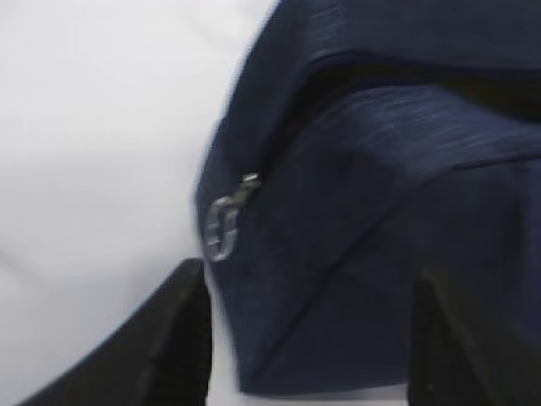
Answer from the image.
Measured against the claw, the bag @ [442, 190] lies right.
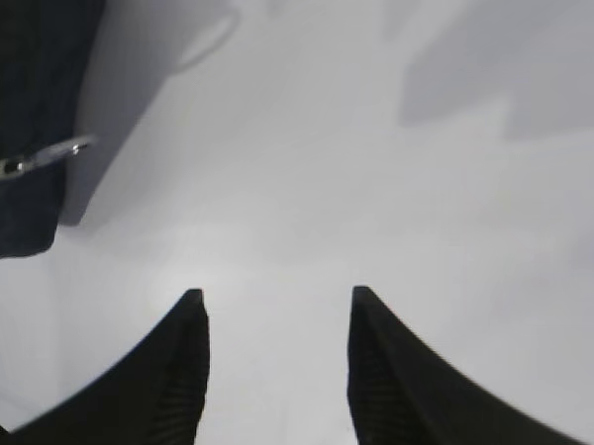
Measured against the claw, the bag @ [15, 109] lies left.
